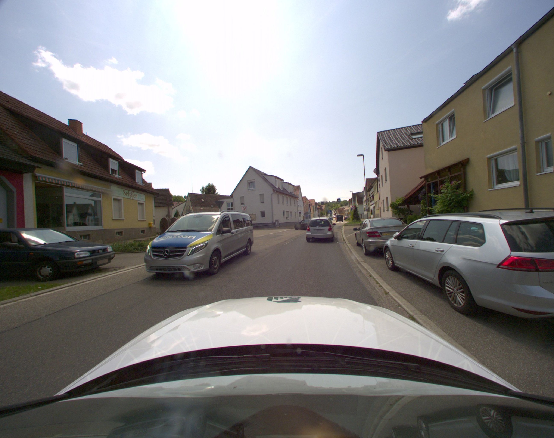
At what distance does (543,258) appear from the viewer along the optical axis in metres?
2.29

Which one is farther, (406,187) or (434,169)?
(406,187)

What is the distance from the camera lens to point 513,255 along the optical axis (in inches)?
94.9

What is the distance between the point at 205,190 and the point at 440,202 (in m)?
73.6

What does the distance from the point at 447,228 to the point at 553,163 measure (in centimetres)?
593

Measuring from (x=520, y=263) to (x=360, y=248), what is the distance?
775cm

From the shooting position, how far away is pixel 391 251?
548cm

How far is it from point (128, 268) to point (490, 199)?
13.6 m

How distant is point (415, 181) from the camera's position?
17.1m

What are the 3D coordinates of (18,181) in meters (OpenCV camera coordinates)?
(-12.38, -1.68, 9.79)

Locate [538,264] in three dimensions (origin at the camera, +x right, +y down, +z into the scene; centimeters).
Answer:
(285, 50, 229)

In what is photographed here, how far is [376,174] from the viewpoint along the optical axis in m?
26.8

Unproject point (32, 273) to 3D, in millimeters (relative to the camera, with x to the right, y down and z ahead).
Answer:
(-6706, 1489, 5599)

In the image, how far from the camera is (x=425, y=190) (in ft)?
41.8

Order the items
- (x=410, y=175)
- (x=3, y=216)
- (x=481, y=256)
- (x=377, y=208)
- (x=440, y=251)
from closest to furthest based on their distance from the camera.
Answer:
(x=481, y=256) < (x=440, y=251) < (x=3, y=216) < (x=410, y=175) < (x=377, y=208)

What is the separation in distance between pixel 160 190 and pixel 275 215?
61.9 feet

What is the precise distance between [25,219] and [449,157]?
69.1 feet

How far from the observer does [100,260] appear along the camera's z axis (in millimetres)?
6355

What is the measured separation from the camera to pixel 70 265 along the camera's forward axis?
568 centimetres

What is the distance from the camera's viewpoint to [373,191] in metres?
42.3

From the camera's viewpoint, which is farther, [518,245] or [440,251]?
[440,251]

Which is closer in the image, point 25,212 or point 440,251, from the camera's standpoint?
point 440,251

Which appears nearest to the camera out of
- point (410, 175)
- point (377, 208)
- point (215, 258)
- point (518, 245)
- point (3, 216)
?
point (518, 245)
